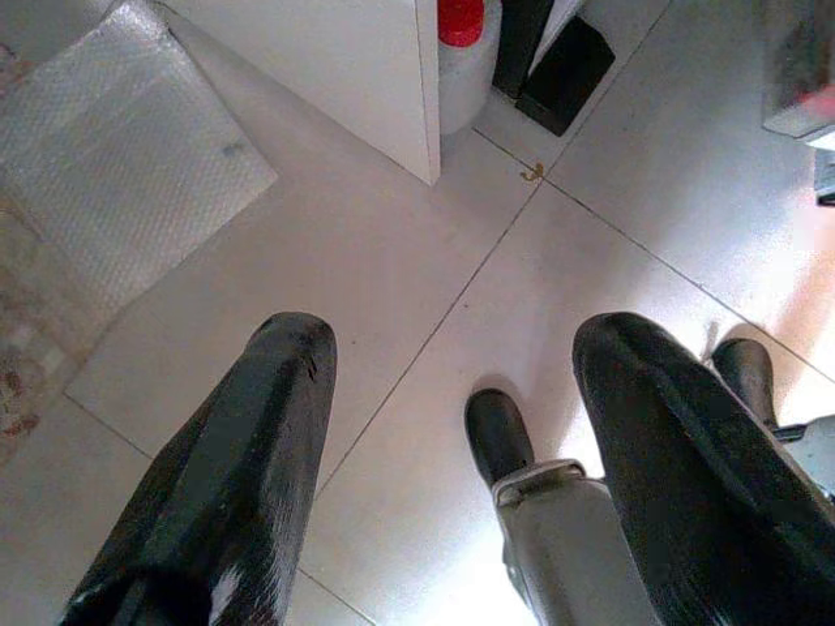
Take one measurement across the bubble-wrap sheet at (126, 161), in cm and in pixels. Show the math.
True size ≈ 28.8 cm
Endpoints: (49, 62), (194, 247)
Size in the image = √((194 − 49)² + (247 − 62)²) = 235 px
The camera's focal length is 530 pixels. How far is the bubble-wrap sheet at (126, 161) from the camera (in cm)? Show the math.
Depth = focal length × true size / size in the image = 530 × 28.8 / 235 = 65.0 cm
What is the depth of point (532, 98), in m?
0.610
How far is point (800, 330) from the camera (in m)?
0.636
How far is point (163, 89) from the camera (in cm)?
65.0
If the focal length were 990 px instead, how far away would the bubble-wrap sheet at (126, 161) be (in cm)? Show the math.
Depth = focal length × true size / size in the image = 990 × 28.8 / 235 = 121.3 cm
